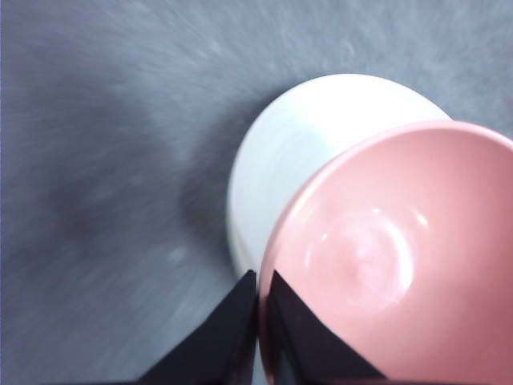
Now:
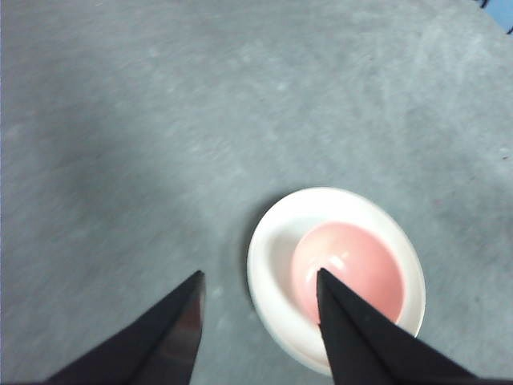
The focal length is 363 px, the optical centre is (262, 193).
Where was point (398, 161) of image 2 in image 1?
[461, 39]
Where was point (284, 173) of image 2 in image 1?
[289, 53]
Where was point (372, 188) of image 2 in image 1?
[424, 80]
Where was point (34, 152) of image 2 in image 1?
out of view
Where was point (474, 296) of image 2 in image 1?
out of view
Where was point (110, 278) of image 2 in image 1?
out of view
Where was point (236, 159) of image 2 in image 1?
[210, 27]
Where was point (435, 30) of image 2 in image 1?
out of view
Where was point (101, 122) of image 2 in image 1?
out of view
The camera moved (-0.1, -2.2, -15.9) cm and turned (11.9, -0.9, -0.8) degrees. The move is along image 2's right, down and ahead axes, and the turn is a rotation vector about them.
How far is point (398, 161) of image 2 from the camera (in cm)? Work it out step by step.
In image 1: (461, 39)
Lens distortion: small
Without the rotation = (461, 39) rotated by (-11.9, 0.9, 0.8) degrees = (457, 124)
Disparity in x = 457 − 398 = 59 px
Pixels from centre = 457 − 262 = 195 px
Depth = (focal length × move right − pixels from centre × move ahead) / disparity = (363 × (-0.1) − 195 × (-15.9)) / 59 = (-36.3 − (-3100.5)) / 59 = 3064.2 / 59 = 51.9 cm
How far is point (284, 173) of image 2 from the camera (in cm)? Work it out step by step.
In image 1: (289, 53)
Lens distortion: small
Without the rotation = (289, 53) rotated by (-11.9, 0.9, 0.8) degrees = (294, 135)
Disparity in y = 135 − 173 = -38 px
Pixels from centre = 135 − 193 = -58 px
Depth = (focal length × move down − pixels from centre × move ahead) / disparity = (363 × (-2.2) − (-58) × (-15.9)) / (-38) = (-798.6 − 922.2) / (-38) = -1720.8 / (-38) = 45.3 cm
